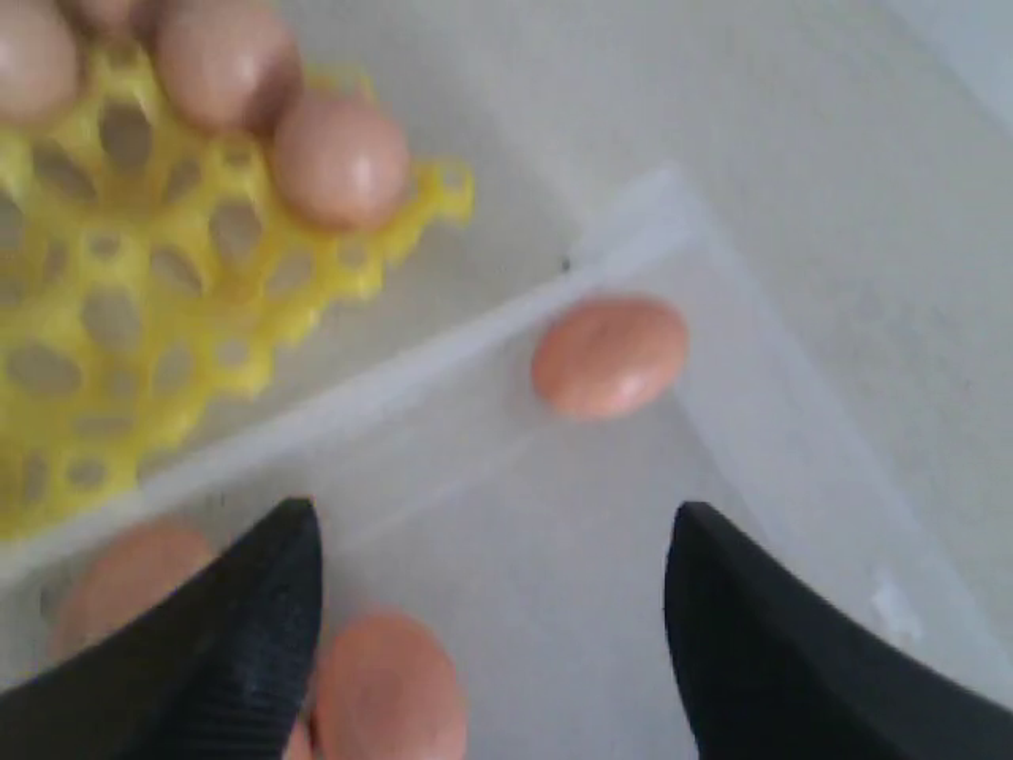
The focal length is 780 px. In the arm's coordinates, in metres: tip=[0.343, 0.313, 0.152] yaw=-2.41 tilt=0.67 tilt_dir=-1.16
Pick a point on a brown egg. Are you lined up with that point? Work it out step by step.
Brown egg: at (610, 357)
Spot straight below the gripper: (381, 559)
Error right in the image ≈ 0.065 m
Error up in the image ≈ 0.063 m
Image right, in the arm's axes = (cos(yaw), sin(yaw)) = (cos(-2.41), sin(-2.41)) = (-0.744, -0.668)
Image up, in the arm's axes = (-sin(yaw), cos(yaw)) = (0.668, -0.744)
Move = error right * image right + error up * image up = 0.065 * (-0.744, -0.668) + 0.063 * (0.668, -0.744) = (-0.006, -0.090) m
Goal = tip + move = (0.343, 0.313) + (-0.006, -0.090) = (0.337, 0.223) m
Length of the move = sqrt((-0.006)^2 + (-0.090)^2) = 0.090 m
Lined up (within 0.02 m)? 0.090 >= 0.02, so no
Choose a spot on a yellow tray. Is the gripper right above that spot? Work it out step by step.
Yellow tray: at (160, 269)
Spot straight below the gripper: (381, 559)
Error right in the image ≈ -0.075 m
Error up in the image ≈ 0.085 m
Image right, in the arm's axes = (cos(yaw), sin(yaw)) = (cos(-2.41), sin(-2.41)) = (-0.744, -0.668)
Image up, in the arm's axes = (-sin(yaw), cos(yaw)) = (0.668, -0.744)
Move = error right * image right + error up * image up = -0.075 * (-0.744, -0.668) + 0.085 * (0.668, -0.744) = (0.113, -0.013) m
Goal = tip + move = (0.343, 0.313) + (0.113, -0.013) = (0.456, 0.300) m
Length of the move = sqrt(0.113^2 + (-0.013)^2) = 0.114 m
Lined up (within 0.02 m)? 0.114 >= 0.02, so no
